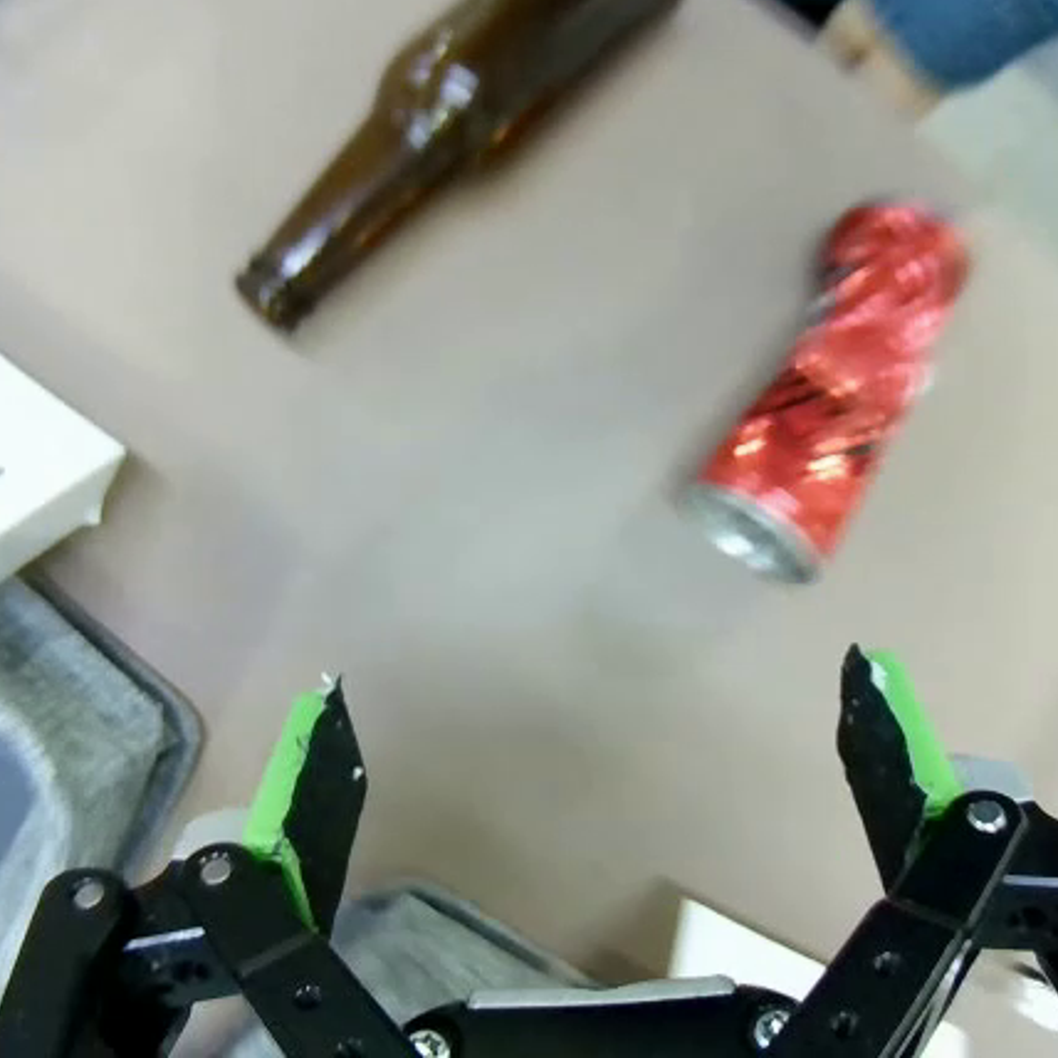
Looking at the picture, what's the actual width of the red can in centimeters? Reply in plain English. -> I'd estimate 4.2 cm.
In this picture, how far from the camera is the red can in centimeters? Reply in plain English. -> Maybe 26.9 cm.
